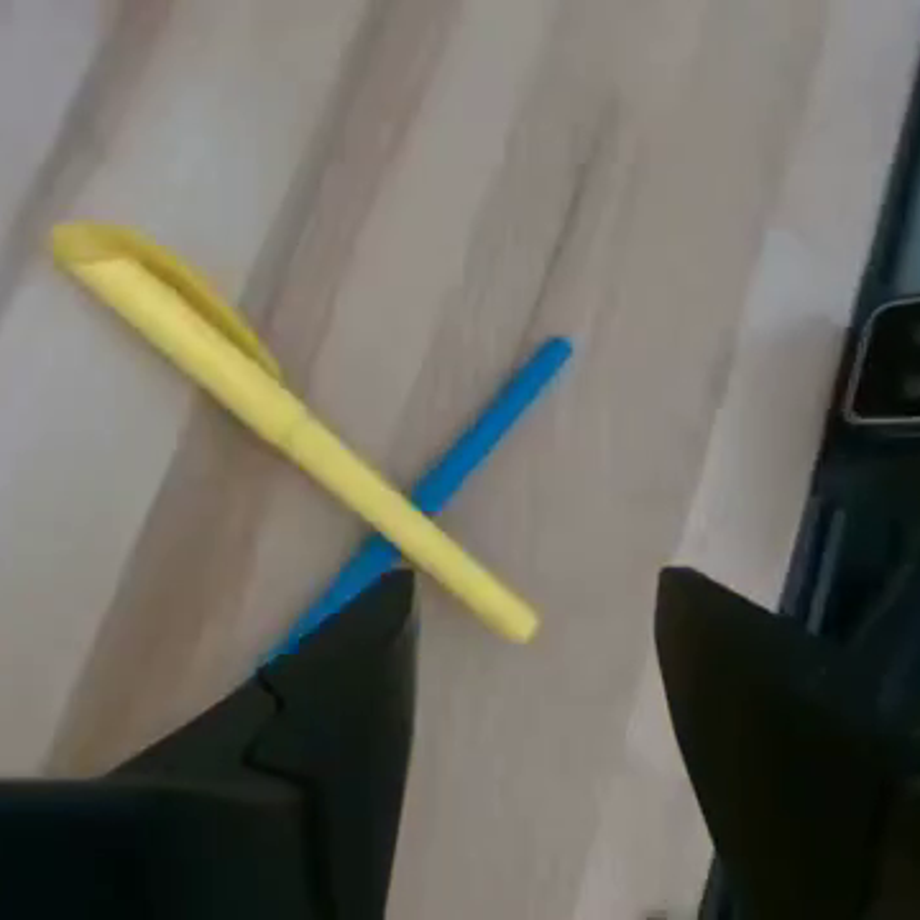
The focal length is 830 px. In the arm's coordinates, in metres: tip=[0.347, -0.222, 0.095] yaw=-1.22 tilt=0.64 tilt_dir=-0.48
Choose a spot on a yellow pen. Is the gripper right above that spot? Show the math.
Yellow pen: pixel (287, 433)
Spot straight below the gripper: (305, 573)
Offset right in the image ~ -0.010 m
Offset up in the image ~ 0.032 m
Image right, in the arm's axes = (cos(yaw), sin(yaw)) = (cos(-1.22), sin(-1.22)) = (0.344, -0.939)
Image up, in the arm's axes = (-sin(yaw), cos(yaw)) = (0.939, 0.344)
Move = offset right * image right + offset up * image up = -0.010 * (0.344, -0.939) + 0.032 * (0.939, 0.344) = (0.027, 0.020) m
Target = tip + move = (0.347, -0.222) + (0.027, 0.020) = (0.374, -0.202) m
Distance to move = sqrt(0.027**2 + 0.020**2) = 0.034 m
Lined up (within 0.02 m)? 0.034 >= 0.02, so no
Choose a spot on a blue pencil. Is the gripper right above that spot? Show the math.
Blue pencil: pixel (458, 474)
Spot straight below the gripper: (305, 573)
Offset right in the image ~ 0.039 m
Offset up in the image ~ 0.025 m
Image right, in the arm's axes = (cos(yaw), sin(yaw)) = (cos(-1.22), sin(-1.22)) = (0.344, -0.939)
Image up, in the arm's axes = (-sin(yaw), cos(yaw)) = (0.939, 0.344)
Move = offset right * image right + offset up * image up = 0.039 * (0.344, -0.939) + 0.025 * (0.939, 0.344) = (0.037, -0.028) m
Target = tip + move = (0.347, -0.222) + (0.037, -0.028) = (0.384, -0.250) m
Distance to move = sqrt(0.037**2 + (-0.028)**2) = 0.046 m
Lined up (within 0.02 m)? 0.046 >= 0.02, so no
